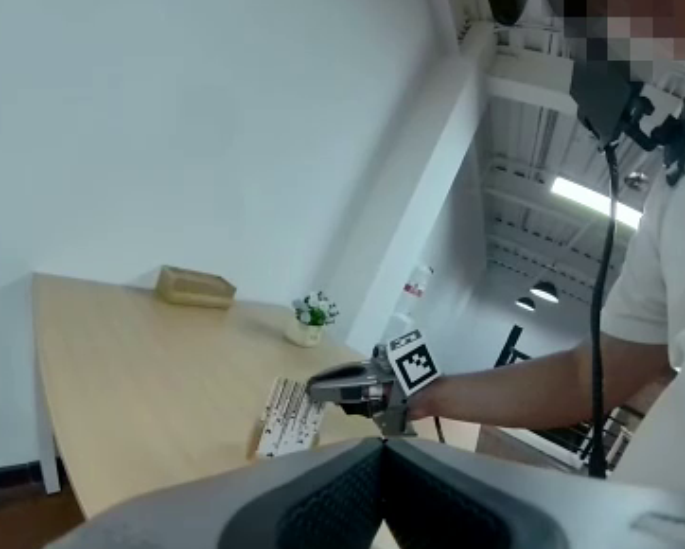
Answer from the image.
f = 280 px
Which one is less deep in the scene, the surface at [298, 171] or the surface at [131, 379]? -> surface at [131, 379]
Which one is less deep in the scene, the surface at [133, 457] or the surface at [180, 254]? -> surface at [133, 457]
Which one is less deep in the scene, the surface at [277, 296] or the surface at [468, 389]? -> surface at [468, 389]
